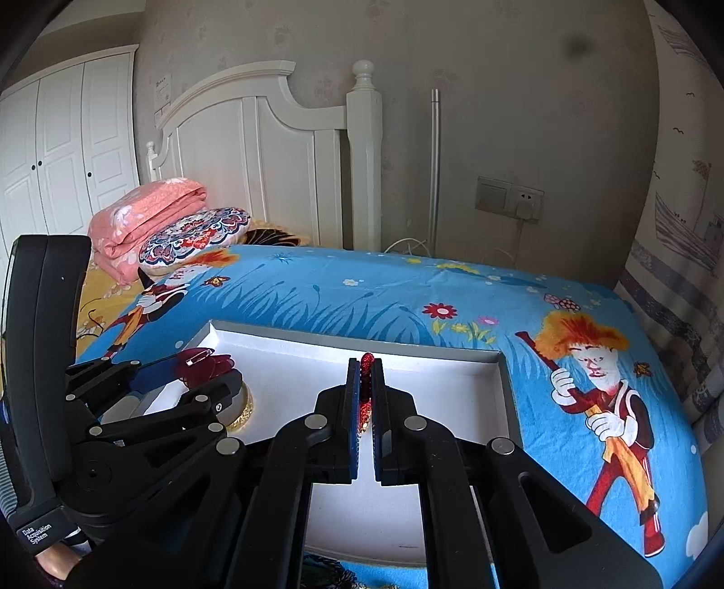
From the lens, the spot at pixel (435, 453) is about 2.5 inches away.
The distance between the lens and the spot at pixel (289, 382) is 9.2 inches.
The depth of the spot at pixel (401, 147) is 26.4 inches.
